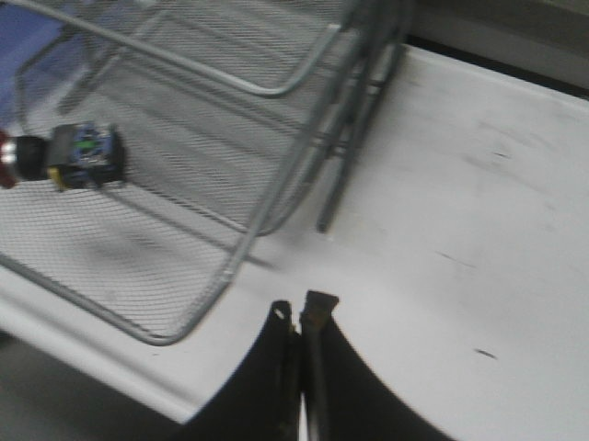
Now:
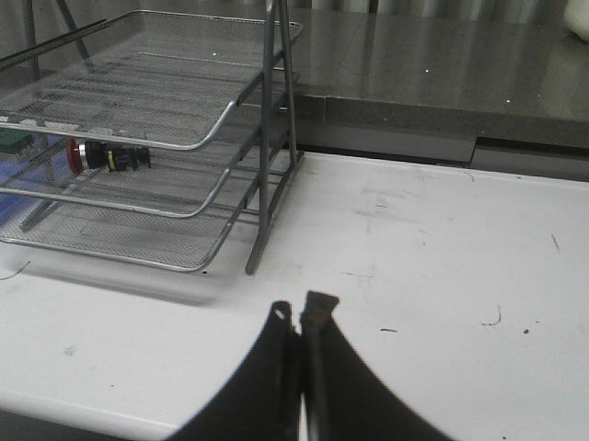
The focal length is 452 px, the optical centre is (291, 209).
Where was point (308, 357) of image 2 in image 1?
on the gripper
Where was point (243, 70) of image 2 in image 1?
out of view
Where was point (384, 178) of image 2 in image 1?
[510, 109]
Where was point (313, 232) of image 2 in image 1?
[406, 181]
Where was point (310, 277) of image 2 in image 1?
[395, 251]
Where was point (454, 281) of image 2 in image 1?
[578, 292]
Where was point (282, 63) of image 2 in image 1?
out of view
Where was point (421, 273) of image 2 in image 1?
[538, 271]
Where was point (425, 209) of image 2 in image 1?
[557, 170]
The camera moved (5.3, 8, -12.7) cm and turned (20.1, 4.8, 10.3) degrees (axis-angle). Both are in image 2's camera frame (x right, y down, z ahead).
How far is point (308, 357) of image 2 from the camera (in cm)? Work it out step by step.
Match in image 1: it moves with the camera, so can't triangulate
Estimated depth: about 8.6 cm
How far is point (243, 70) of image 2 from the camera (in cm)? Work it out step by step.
Match in image 1: out of view, so can't triangulate
Estimated depth: about 55.3 cm
